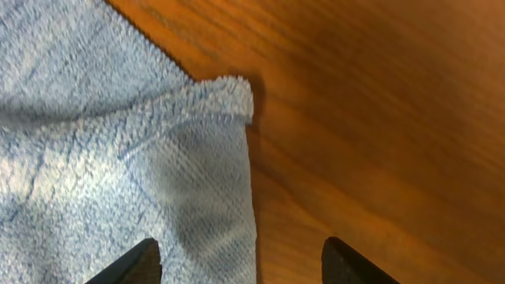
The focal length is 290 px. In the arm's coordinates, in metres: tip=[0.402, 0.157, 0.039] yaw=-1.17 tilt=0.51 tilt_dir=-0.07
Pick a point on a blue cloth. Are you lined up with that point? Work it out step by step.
Blue cloth: pixel (104, 163)
Where the gripper would land: (220, 237)
Gap right in the picture ≈ -0.047 m
Gap up in the picture ≈ 0.032 m
Picture right, in the arm's axes = (cos(yaw), sin(yaw)) = (cos(-1.17), sin(-1.17)) = (0.390, -0.921)
Picture up, in the arm's axes = (-sin(yaw), cos(yaw)) = (0.921, 0.390)
Move = gap right × picture right + gap up × picture up = -0.047 × (0.390, -0.921) + 0.032 × (0.921, 0.390) = (0.011, 0.056) m
Target = tip + move = (0.402, 0.157) + (0.011, 0.056) = (0.413, 0.213) m
Distance to move = √(0.011² + 0.056²) = 0.057 m
Lined up (within 0.02 m)? 0.057 ≥ 0.02, so no
